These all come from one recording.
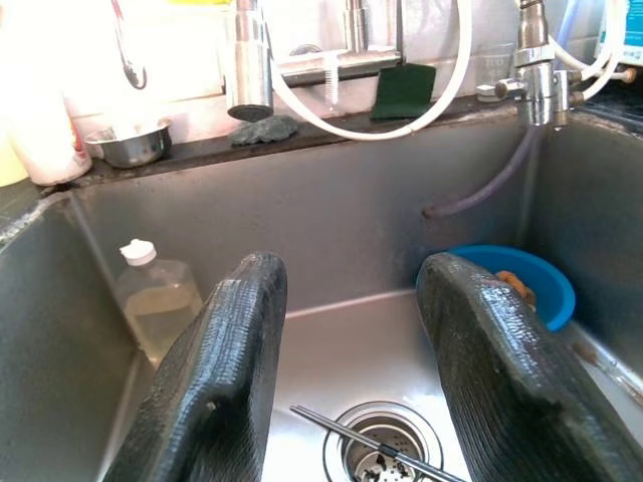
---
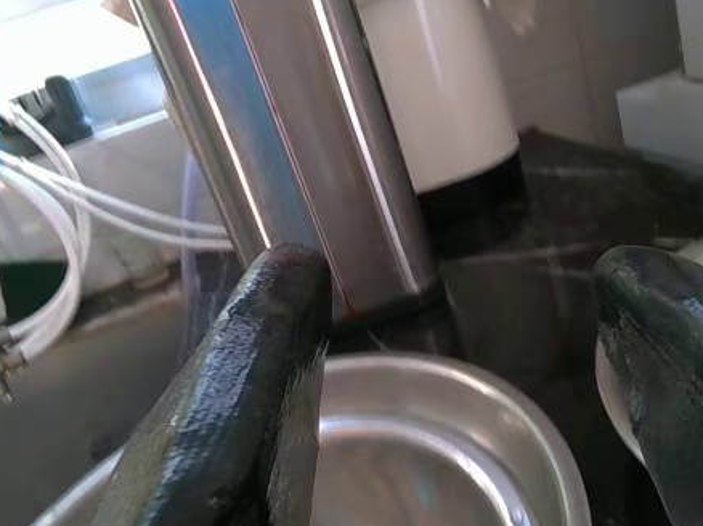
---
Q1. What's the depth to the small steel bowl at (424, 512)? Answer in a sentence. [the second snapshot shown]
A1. The estimated depth of the small steel bowl at (424, 512) from the camera is 19.1 cm.

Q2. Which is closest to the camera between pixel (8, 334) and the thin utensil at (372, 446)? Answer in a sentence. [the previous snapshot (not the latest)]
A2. Looking at pixel (8, 334) and the thin utensil at (372, 446), what sits nearer the lens is pixel (8, 334).

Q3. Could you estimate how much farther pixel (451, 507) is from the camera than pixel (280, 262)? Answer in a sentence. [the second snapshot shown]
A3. Behind pixel (280, 262), at a greater camera distance, sits pixel (451, 507), by 9.0 cm.

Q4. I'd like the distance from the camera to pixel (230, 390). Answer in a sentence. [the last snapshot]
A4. The estimated depth of pixel (230, 390) from the camera is 6.4 cm.

